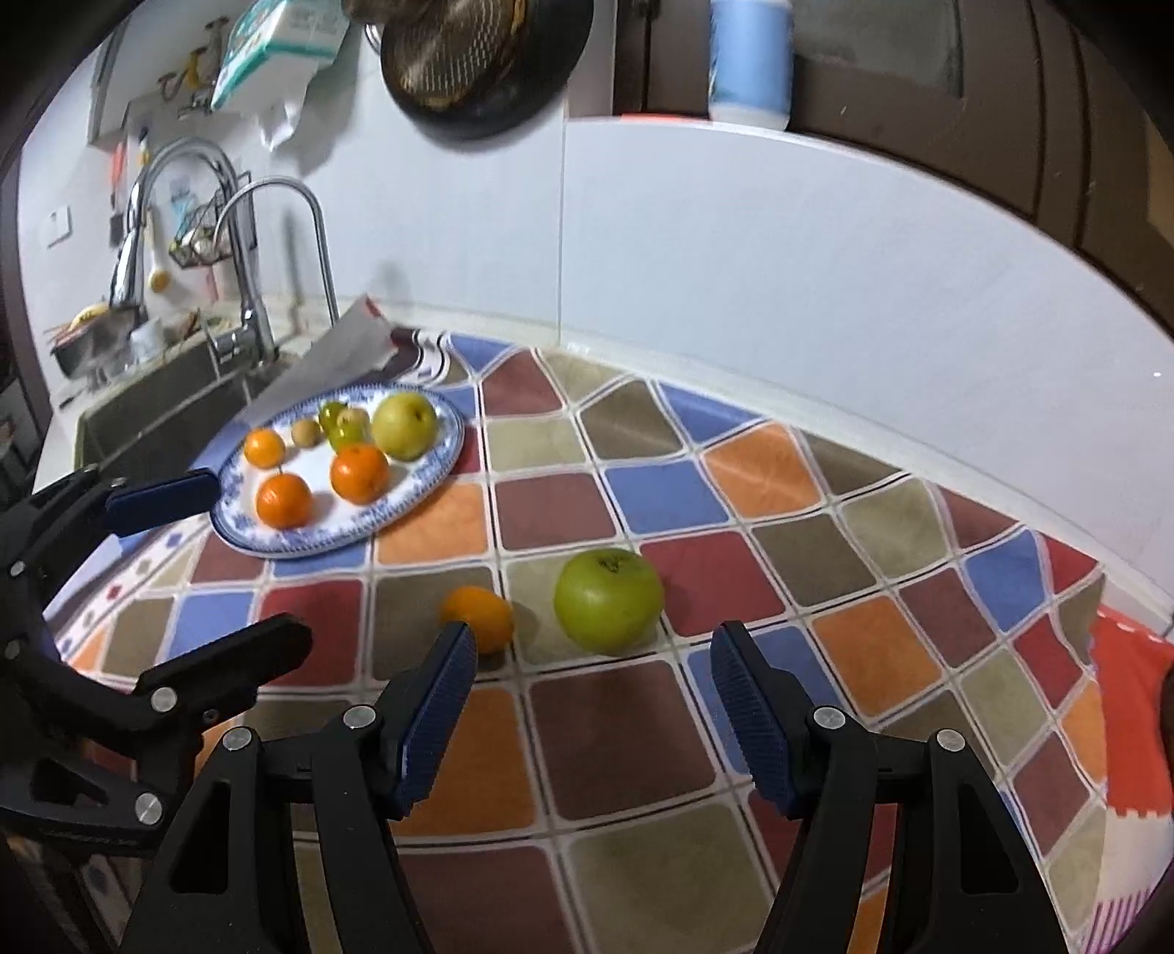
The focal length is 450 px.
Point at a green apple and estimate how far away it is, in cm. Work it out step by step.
Pixel: (608, 599)
Opposite edges: (553, 593), (663, 608)
Size in the image = sqrt((663 - 553)^2 + (608 - 593)^2) = 111 px
True size ≈ 5.0 cm
Distance = focal length * true size / size in the image = 450 * 5.0 / 111 = 20.3 cm
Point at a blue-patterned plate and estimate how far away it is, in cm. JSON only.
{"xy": [439, 470], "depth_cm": 29.5}
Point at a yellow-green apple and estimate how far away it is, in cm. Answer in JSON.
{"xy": [403, 425], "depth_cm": 29.4}
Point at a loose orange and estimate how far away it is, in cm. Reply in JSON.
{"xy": [481, 616], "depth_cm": 19.4}
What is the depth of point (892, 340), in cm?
24.3
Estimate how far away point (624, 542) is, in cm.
26.8
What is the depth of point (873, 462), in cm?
27.1
